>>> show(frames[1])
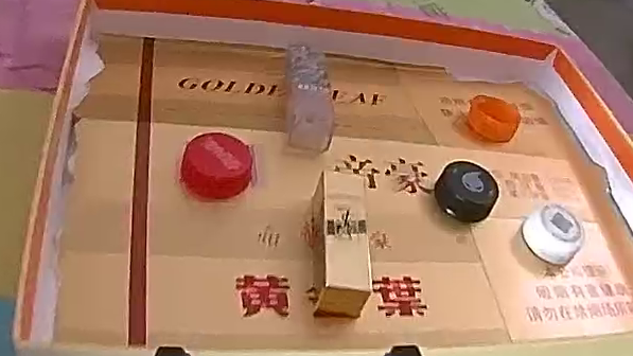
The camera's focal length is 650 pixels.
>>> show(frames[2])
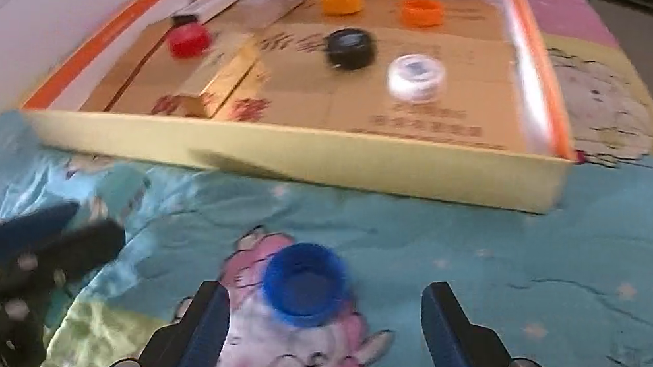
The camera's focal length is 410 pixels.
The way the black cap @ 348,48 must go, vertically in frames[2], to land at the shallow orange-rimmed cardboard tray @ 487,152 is down.
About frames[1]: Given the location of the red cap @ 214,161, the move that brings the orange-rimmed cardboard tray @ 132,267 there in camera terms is 0.03 m right, 0.04 m up and 0.03 m forward.
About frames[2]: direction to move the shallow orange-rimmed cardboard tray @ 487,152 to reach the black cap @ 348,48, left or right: left
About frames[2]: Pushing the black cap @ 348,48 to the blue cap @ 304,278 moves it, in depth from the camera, closer
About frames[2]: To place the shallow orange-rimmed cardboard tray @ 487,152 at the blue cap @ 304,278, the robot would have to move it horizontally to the left in the image.
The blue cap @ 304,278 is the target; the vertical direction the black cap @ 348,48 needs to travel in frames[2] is down.
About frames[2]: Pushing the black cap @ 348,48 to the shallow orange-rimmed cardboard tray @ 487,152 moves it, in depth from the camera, closer
